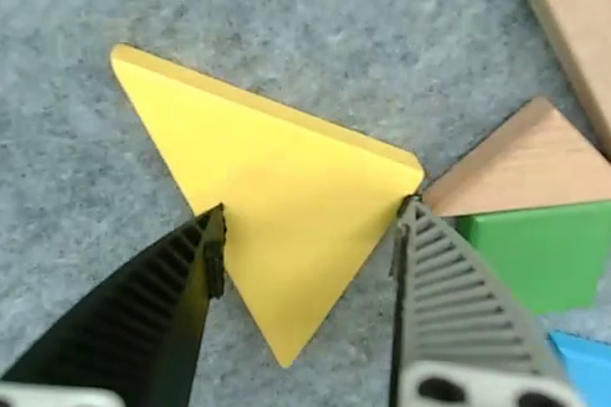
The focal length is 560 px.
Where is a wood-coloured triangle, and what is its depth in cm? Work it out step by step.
Location: (535, 163)
Opposite edges: (520, 109), (530, 208)
Size in the image = √((530 - 520)² + (208 - 109)²) = 100 px
Actual size ≈ 2.2 cm
Distance = focal length · actual size / size in the image = 560 · 2.2 / 100 = 12.3 cm
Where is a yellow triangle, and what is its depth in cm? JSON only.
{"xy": [309, 190], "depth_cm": 12.1}
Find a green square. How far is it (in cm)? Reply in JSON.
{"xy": [547, 252], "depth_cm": 13.2}
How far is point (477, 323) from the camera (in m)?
0.087
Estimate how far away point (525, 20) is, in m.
0.111
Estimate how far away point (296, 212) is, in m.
0.125
